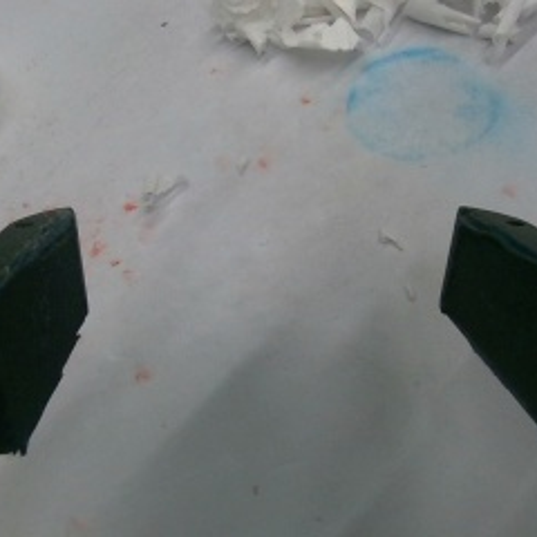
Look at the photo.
Input: If I'm looking through this camera, how far away is the blue stain? Reply in plain English.
Output: Looks like 150 mm.
Input: Any idea how wide the blue stain is? Reply in plain English.
Output: Somewhere near 46 mm.
